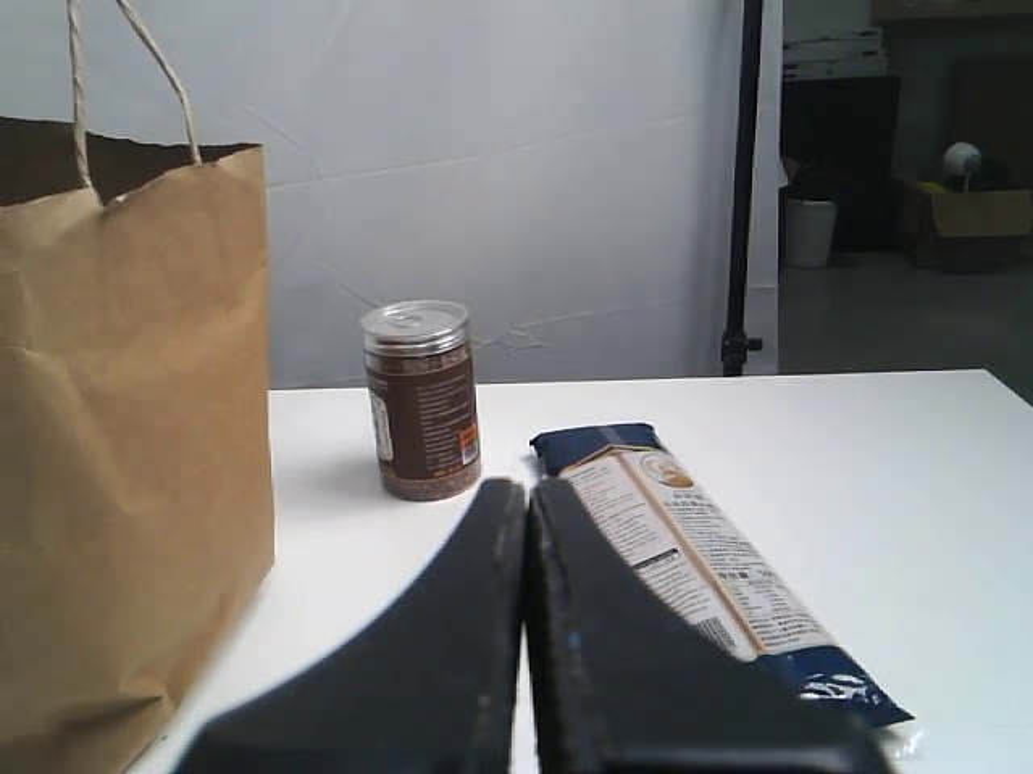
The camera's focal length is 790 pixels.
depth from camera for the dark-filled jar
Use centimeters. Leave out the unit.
50.5

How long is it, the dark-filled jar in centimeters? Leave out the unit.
13.6

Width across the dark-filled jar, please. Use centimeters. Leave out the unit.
7.0

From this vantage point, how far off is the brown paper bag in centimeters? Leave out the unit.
32.9

